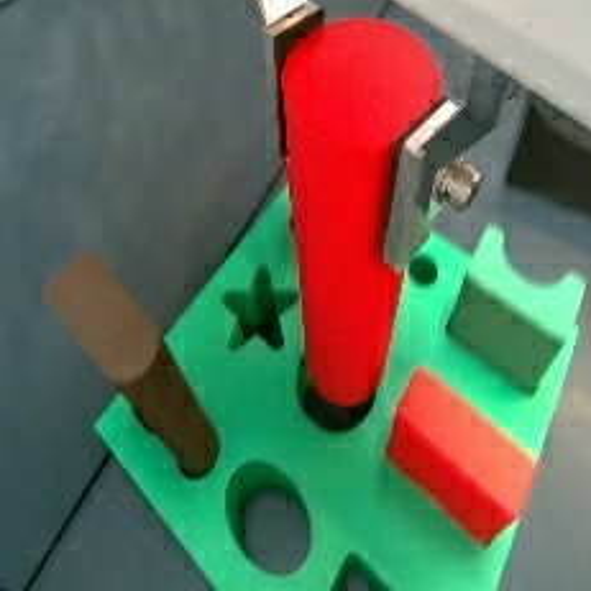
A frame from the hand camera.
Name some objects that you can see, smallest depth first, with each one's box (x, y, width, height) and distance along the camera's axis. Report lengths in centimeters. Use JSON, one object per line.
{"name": "brown peg", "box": [46, 253, 174, 225], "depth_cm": 16.9}
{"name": "red rectangular block", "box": [386, 368, 149, 177], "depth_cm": 18.7}
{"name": "green notched block", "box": [450, 225, 136, 166], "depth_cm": 22.7}
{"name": "green board with holes", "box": [97, 192, 481, 399], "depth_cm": 29.6}

